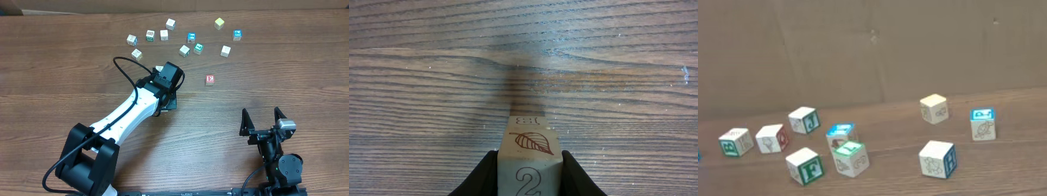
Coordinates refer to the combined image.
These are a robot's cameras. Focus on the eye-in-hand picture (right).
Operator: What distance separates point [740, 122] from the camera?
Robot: approximately 70.9 cm
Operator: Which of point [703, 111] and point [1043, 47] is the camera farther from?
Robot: point [703, 111]
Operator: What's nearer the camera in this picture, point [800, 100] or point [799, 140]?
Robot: point [799, 140]
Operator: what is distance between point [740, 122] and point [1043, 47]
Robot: approximately 52.1 cm
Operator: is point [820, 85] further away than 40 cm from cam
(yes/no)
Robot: yes
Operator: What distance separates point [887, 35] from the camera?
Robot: approximately 60.7 cm
